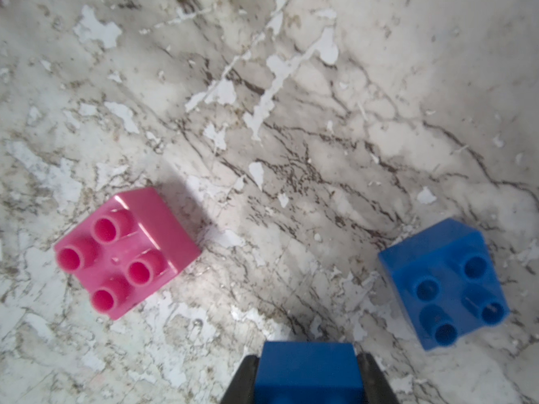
(1) Looking at the picture, what's the actual width of the small glossy blue brick at (438, 267)? Tell me briefly.
Solution: Around 3.1 cm, I'd say.
(2) The pink brick at (130, 248) is how far from the camera? Tell me briefly.
Solution: About 9.2 cm.
